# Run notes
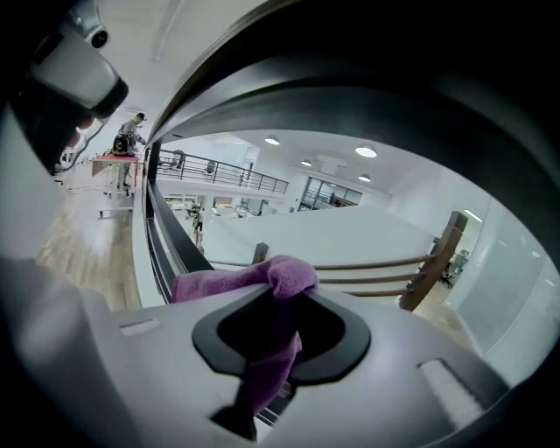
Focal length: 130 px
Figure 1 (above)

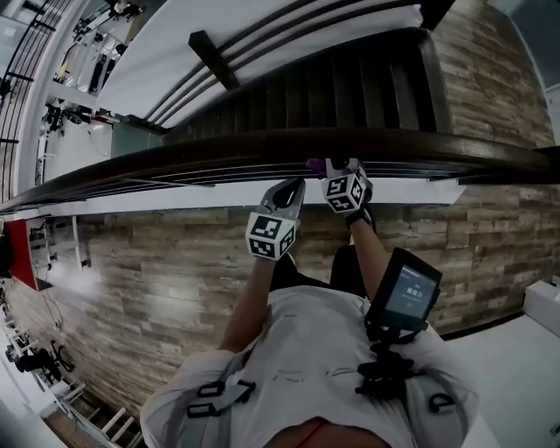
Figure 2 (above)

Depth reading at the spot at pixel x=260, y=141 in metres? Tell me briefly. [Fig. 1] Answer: Depth: 5.6m.
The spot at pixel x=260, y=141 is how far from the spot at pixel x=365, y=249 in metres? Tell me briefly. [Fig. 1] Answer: About 6.3m apart.
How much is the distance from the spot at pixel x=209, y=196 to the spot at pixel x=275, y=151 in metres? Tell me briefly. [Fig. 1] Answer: It's about 4.2m.
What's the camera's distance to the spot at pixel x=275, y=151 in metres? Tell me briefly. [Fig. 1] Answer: The spot at pixel x=275, y=151 sits about 6.7m away.
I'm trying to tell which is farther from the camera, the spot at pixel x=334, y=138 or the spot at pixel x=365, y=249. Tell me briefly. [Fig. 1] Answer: The spot at pixel x=334, y=138 is further away.
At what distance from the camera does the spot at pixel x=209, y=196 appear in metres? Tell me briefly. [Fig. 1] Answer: It's roughly 4.6m from the lens.
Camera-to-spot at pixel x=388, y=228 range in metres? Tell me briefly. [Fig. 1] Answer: Estimated at 1.1m.
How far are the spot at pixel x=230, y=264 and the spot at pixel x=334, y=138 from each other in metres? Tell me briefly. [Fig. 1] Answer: It's about 5.4m.
